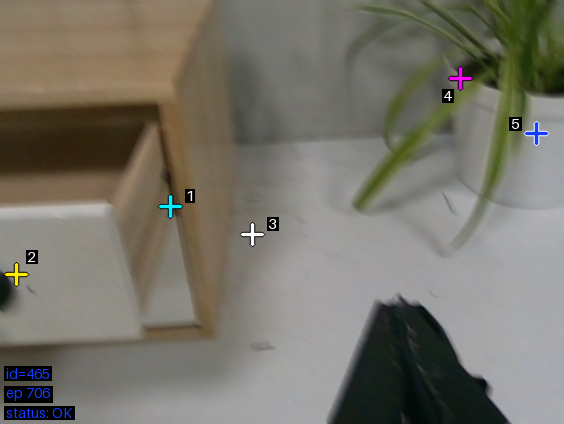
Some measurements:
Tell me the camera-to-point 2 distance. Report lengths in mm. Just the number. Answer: 274
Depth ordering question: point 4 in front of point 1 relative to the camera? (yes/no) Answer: no
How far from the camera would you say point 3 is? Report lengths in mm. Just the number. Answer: 582
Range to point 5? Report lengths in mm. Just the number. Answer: 531
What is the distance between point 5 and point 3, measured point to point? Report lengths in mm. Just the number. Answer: 291
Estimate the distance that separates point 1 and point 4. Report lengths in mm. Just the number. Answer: 326
